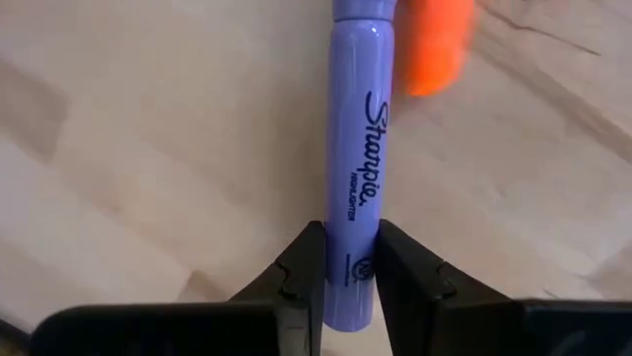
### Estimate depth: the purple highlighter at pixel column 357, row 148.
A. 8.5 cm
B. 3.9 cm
A

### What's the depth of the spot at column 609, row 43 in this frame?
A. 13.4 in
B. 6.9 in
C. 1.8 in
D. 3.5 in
D

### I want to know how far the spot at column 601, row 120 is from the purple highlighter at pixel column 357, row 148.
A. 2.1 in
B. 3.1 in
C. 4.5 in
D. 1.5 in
B

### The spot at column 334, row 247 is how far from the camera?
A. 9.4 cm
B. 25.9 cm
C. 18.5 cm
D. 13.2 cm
A

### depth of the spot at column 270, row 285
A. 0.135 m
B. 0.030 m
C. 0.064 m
C

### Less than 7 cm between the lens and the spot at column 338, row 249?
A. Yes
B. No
B

